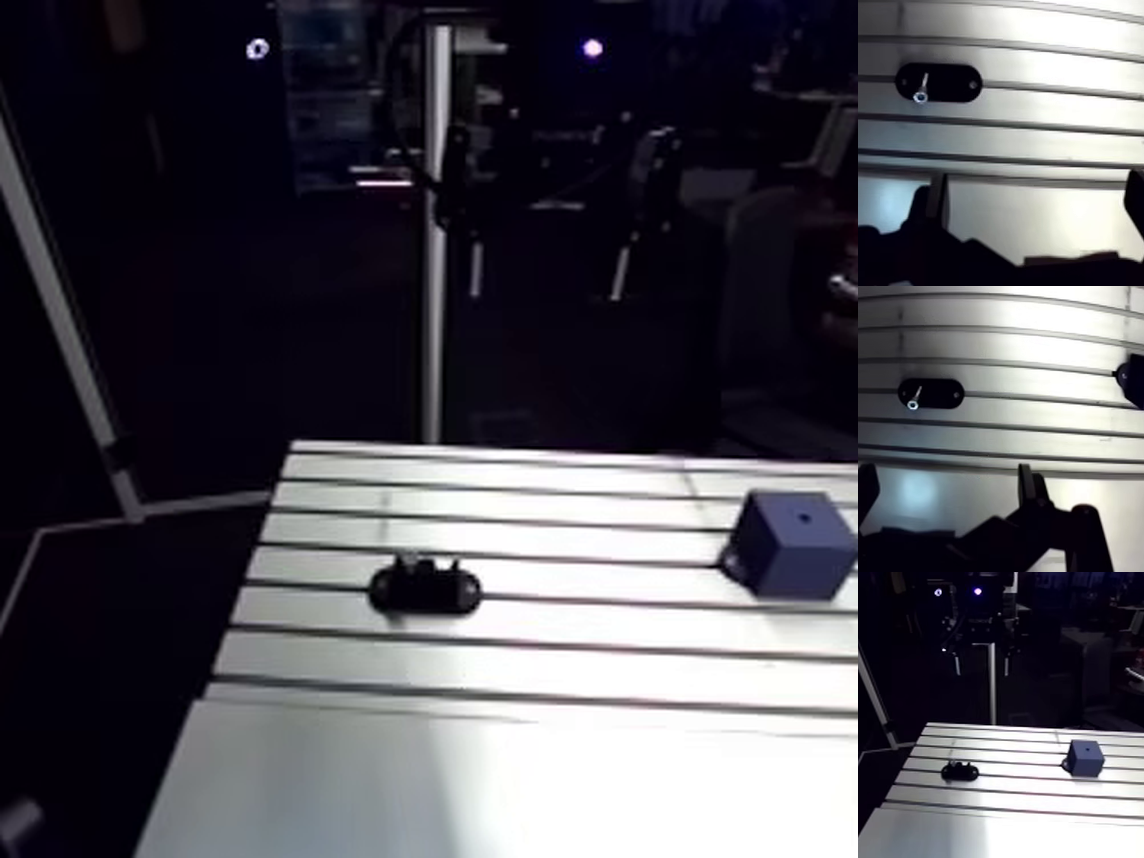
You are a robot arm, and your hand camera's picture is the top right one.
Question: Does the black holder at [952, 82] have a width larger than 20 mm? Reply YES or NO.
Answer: YES.

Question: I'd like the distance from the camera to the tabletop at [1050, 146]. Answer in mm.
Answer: 474 mm.

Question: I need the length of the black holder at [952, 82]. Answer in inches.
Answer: 4.1 in.

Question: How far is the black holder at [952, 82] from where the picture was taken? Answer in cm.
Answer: 42.7 cm.

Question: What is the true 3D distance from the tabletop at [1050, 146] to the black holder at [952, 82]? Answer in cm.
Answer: 15.2 cm.

